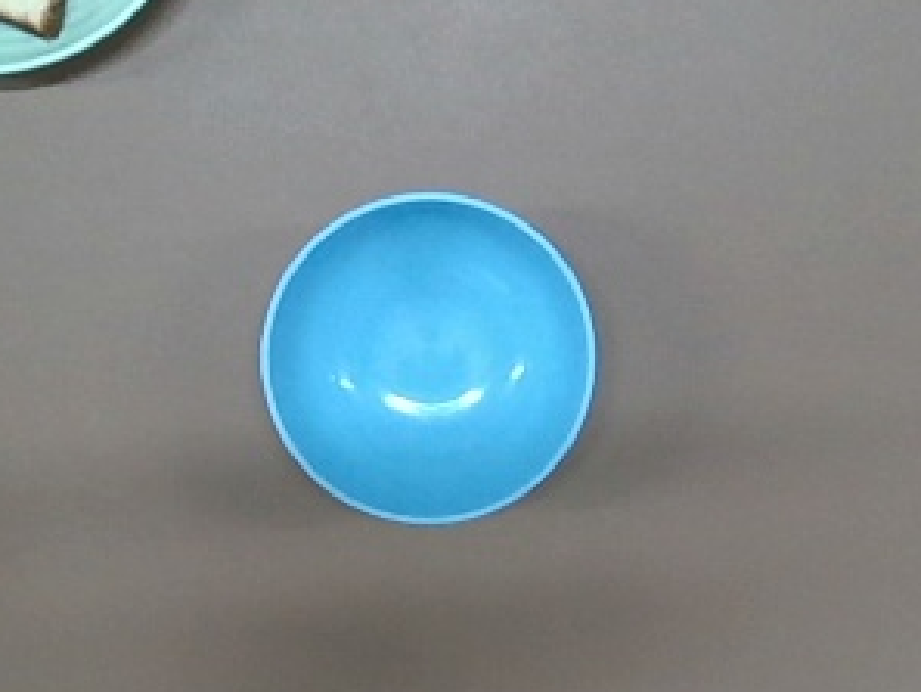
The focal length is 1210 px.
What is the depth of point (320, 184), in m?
0.524
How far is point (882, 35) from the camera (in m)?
0.515
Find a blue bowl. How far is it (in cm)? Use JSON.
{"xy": [426, 346], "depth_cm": 52.2}
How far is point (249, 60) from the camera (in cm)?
51.5
